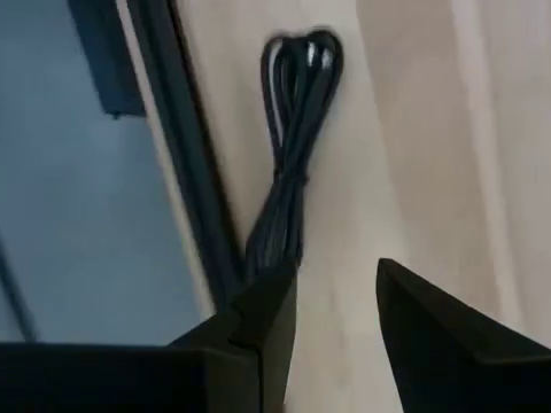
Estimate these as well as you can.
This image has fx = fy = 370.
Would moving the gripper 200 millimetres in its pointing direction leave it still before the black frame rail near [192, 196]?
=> no
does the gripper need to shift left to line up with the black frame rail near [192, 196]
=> yes
